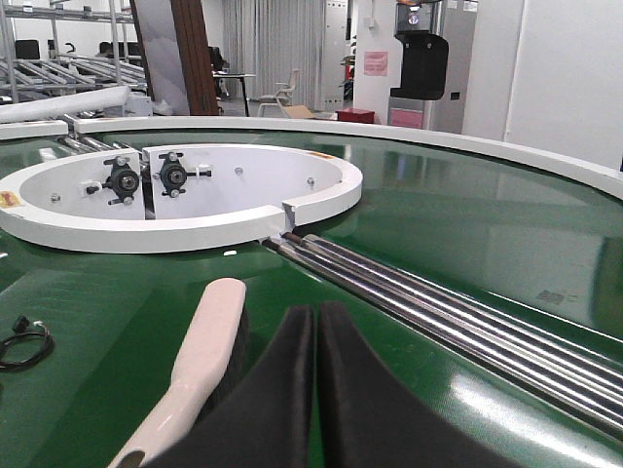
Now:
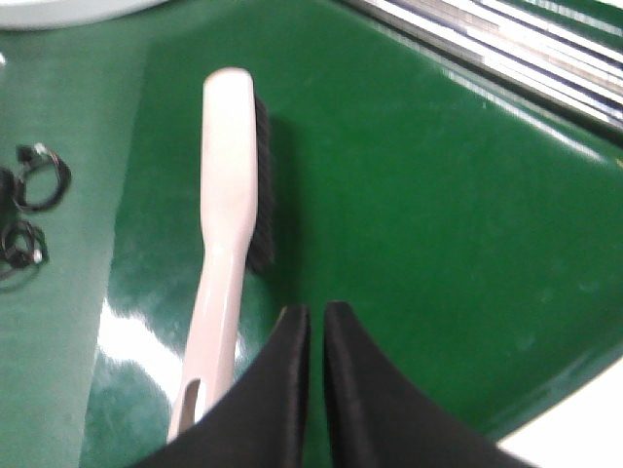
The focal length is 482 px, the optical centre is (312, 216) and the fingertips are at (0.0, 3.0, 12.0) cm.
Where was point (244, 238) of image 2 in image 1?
[211, 379]
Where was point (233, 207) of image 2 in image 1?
[207, 357]
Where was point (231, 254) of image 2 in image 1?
[195, 385]
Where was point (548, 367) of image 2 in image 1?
out of view
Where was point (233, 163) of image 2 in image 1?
[215, 329]
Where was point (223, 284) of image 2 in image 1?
[181, 402]
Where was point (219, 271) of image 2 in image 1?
[179, 395]
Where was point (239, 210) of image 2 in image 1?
[212, 359]
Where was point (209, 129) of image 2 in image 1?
[202, 308]
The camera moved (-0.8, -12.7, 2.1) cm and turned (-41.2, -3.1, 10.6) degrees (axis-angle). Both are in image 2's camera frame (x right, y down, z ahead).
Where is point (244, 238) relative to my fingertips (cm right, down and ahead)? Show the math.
Same point in image 1: (211, 379)
Lens distortion: small
Corrected for the turn = (211, 379) rotated by (41.2, 3.1, -10.6) degrees = (236, 33)
Shift in y = 33 - 238 = -205 px
Pixels from centre = 33 - 216 = -183 px
Depth = (focal length * move down - pixels from centre * move ahead) / shift = (482 * (-12.7) - (-183) * 2.1) / (-205) = (-6121.4 - (-384.3)) / (-205) = -5737.1 / (-205) = 28.0 cm
Right of the camera = (x - centre x) * depth / focal length = (244 - 312) * 28.0 / 482 = -4.0 cm
Down from the camera = (y - centre y) * depth / focal length = (238 - 216) * 28.0 / 482 = 1.3 cm
Offset = (right, down, depth) - fingertips = (-4.0, 1.3, 28.0) - (0.0, 3.0, 12.0) = (-4.0, -1.7, 16.0) cm
Would closing now pinch that exact spot? no
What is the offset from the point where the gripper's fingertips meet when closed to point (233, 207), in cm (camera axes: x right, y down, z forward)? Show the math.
Same point in image 1: (207, 357)
Lens distortion: small
Corrected for the turn = (207, 357) rotated by (41.2, 3.1, -10.6) degrees = (225, 11)
Shift in y = 11 - 207 = -196 px
Pixels from centre = 11 - 216 = -205 px
Depth = (focal length * move down - pixels from centre * move ahead) / shift = (482 * (-12.7) - (-205) * 2.1) / (-196) = (-6121.4 - (-430.5)) / (-196) = -5690.9 / (-196) = 29.0 cm
Right of the camera = (x - centre x) * depth / focal length = (233 - 312) * 29.0 / 482 = -4.8 cm
Down from the camera = (y - centre y) * depth / focal length = (207 - 216) * 29.0 / 482 = -0.5 cm
Offset = (right, down, depth) - fingertips = (-4.8, -0.5, 29.0) - (0.0, 3.0, 12.0) = (-4.8, -3.5, 17.0) cm
Would closing now pinch that exact spot? no
